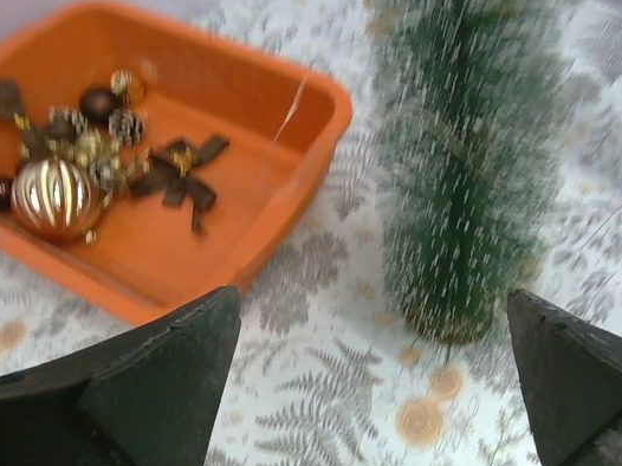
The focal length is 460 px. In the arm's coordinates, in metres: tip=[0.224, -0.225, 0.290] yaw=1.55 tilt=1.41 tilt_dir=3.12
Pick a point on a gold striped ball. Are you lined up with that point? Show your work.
Gold striped ball: pixel (58, 206)
Where the gripper would land if lowered straight down: (380, 435)
Error right in the picture ≈ -0.303 m
Error up in the picture ≈ 0.188 m
Picture right, in the arm's axes = (cos(yaw), sin(yaw)) = (cos(1.55), sin(1.55)) = (0.021, 1.000)
Picture up, in the arm's axes = (-sin(yaw), cos(yaw)) = (-1.000, 0.021)
Move = error right · picture right + error up · picture up = -0.303 · (0.021, 1.000) + 0.188 · (-1.000, 0.021) = (-0.194, -0.299) m
New position = tip + move = (0.224, -0.225) + (-0.194, -0.299) = (0.030, -0.524) m
Distance to move = √((-0.194)² + (-0.299)²) = 0.356 m
Lined up (within 0.02 m)? 0.356 ≥ 0.02, so no
